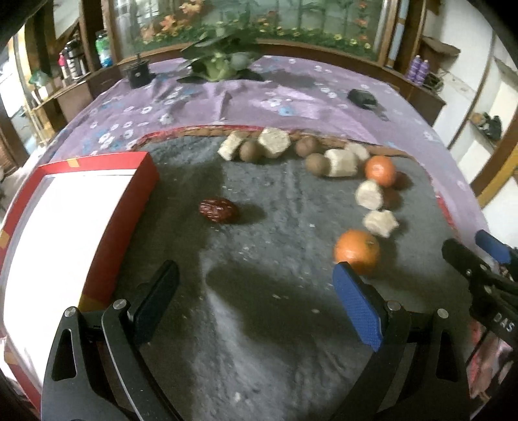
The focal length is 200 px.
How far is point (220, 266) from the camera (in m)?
0.131
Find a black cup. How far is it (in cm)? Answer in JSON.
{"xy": [138, 73], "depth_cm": 32.7}
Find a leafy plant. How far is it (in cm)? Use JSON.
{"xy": [220, 62], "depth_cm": 28.5}
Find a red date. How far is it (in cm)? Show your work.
Position in the image: (219, 210)
Endpoints: (199, 210), (238, 210)
Size in the image = 238 − 199 = 39 px
Actual size ≈ 3.0 cm
Distance from the camera = focal length × actual size / size in the image = 200 × 3.0 / 39 = 15.4 cm
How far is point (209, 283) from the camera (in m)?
0.123
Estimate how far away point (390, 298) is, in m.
0.120
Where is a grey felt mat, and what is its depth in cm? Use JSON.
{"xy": [259, 324], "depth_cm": 11.0}
